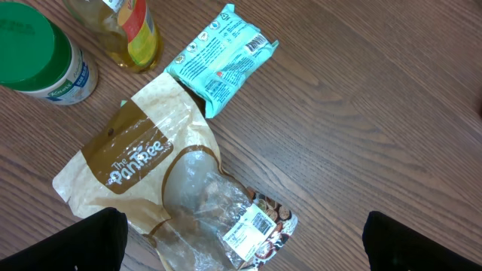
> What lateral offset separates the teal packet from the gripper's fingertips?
Approximately 2.1cm to the left.
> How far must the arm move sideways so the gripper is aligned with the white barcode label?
1.2cm to the right or so.
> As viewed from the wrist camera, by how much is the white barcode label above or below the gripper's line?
Roughly 12.4cm down.
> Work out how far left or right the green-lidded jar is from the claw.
That's 15.9cm to the left.
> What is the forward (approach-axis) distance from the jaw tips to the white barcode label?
Estimated 11.6cm.
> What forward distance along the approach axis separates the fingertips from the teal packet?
The teal packet: 21.4cm.
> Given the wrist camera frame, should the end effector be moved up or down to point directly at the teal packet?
Camera frame says up.
